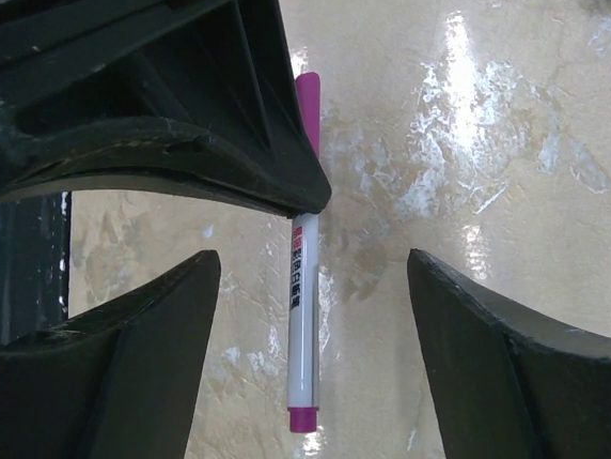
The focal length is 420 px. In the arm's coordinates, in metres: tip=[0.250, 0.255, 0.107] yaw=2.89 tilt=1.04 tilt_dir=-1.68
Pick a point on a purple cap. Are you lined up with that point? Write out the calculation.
Purple cap: pixel (301, 416)
Where the gripper would land if it went straight down: (314, 259)
Error right in the image ≈ -0.001 m
Error up in the image ≈ -0.051 m
Image right, in the arm's axes = (cos(yaw), sin(yaw)) = (cos(2.89), sin(2.89)) = (-0.969, 0.249)
Image up, in the arm's axes = (-sin(yaw), cos(yaw)) = (-0.249, -0.969)
Move = error right * image right + error up * image up = -0.001 * (-0.969, 0.249) + (-0.051) * (-0.249, -0.969) = (0.014, 0.049) m
Target = tip + move = (0.250, 0.255) + (0.014, 0.049) = (0.264, 0.304) m
Length of the move = sqrt(0.014^2 + 0.049^2) = 0.051 m
Lined up (within 0.02 m)? 0.051 >= 0.02, so no
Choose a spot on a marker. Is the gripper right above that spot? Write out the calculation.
Marker: pixel (303, 309)
Where the gripper would land if it went straight down: (314, 259)
Error right in the image ≈ -0.003 m
Error up in the image ≈ -0.018 m
Image right, in the arm's axes = (cos(yaw), sin(yaw)) = (cos(2.89), sin(2.89)) = (-0.969, 0.249)
Image up, in the arm's axes = (-sin(yaw), cos(yaw)) = (-0.249, -0.969)
Move = error right * image right + error up * image up = -0.003 * (-0.969, 0.249) + (-0.018) * (-0.249, -0.969) = (0.007, 0.017) m
Target = tip + move = (0.250, 0.255) + (0.007, 0.017) = (0.257, 0.272) m
Length of the move = sqrt(0.007^2 + 0.017^2) = 0.018 m
Lined up (within 0.02 m)? 0.018 < 0.02, so yes
